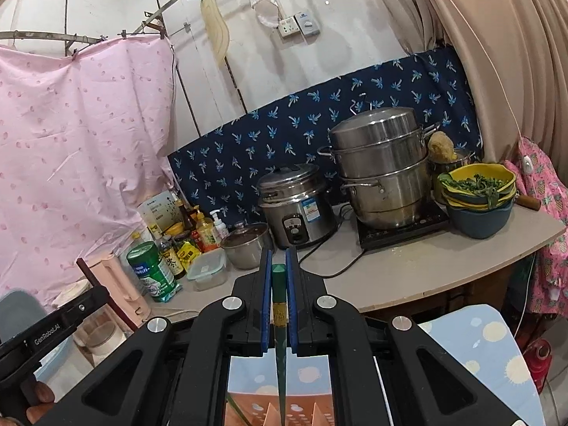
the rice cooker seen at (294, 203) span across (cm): 21.3
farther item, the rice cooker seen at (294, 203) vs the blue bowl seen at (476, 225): rice cooker
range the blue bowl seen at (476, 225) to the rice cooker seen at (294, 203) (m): 0.550
